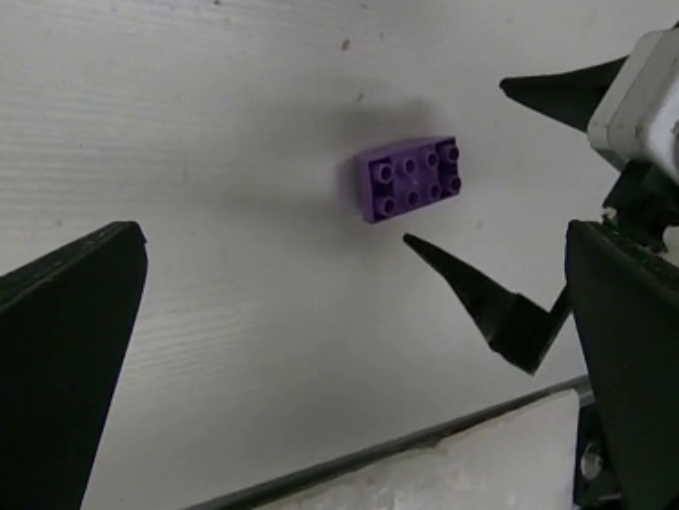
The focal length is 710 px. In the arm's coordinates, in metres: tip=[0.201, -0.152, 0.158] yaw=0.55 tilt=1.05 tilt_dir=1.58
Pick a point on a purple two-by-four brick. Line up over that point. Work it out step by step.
Purple two-by-four brick: at (414, 175)
Going straight down, the gripper lands at: (84, 189)
Gap right in the image ~ 0.153 m
Gap up in the image ~ -0.002 m
Image right, in the arm's axes = (cos(yaw), sin(yaw)) = (cos(0.55), sin(0.55)) = (0.853, 0.523)
Image up, in the arm's axes = (-sin(yaw), cos(yaw)) = (-0.523, 0.853)
Move = gap right * image right + gap up * image up = 0.153 * (0.853, 0.523) + (-0.002) * (-0.523, 0.853) = (0.132, 0.078) m
Goal = tip + move = (0.201, -0.152) + (0.132, 0.078) = (0.333, -0.074) m
Length of the move = sqrt(0.132**2 + 0.078**2) = 0.153 m
Lined up to begin with (within 0.02 m)? 0.153 >= 0.02, so no
